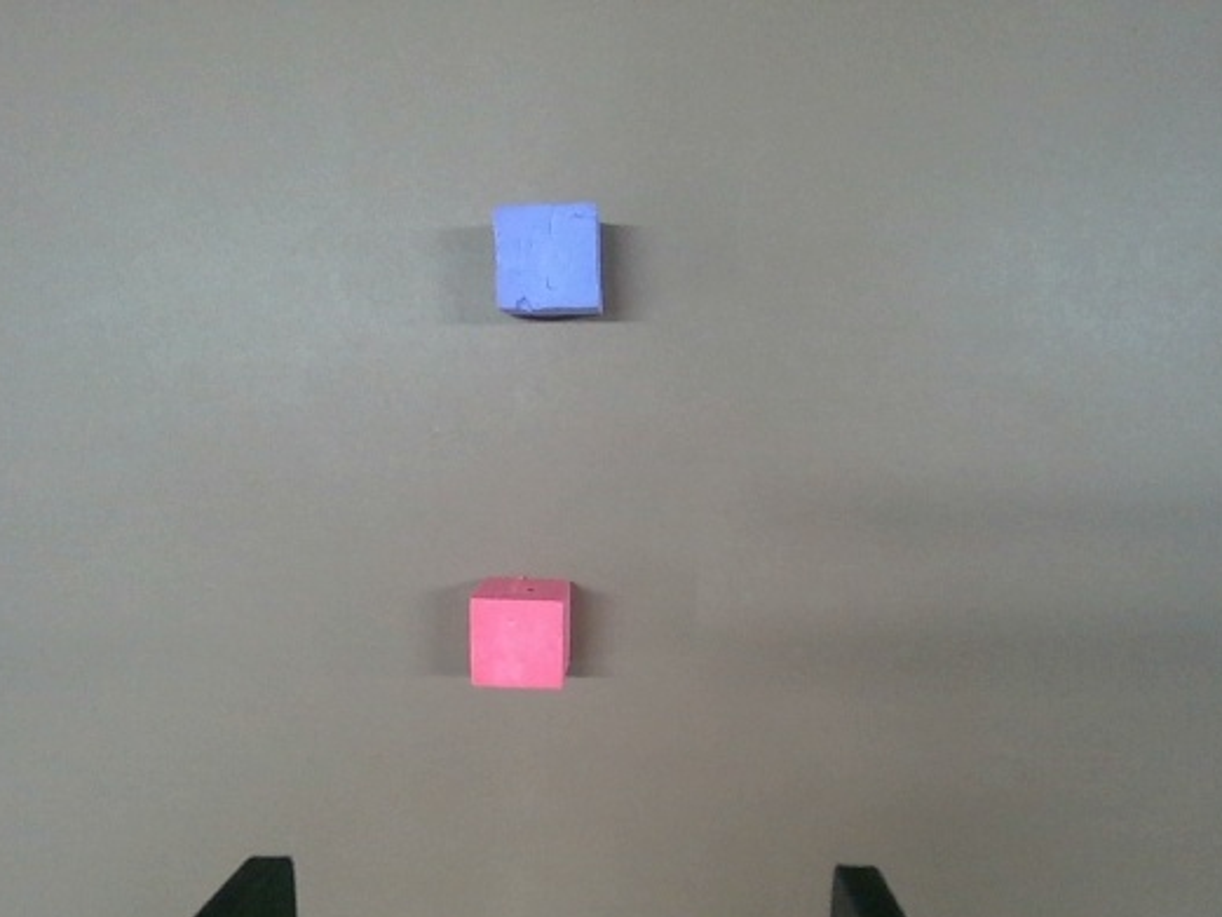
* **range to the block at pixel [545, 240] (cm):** 53
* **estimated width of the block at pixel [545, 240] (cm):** 6
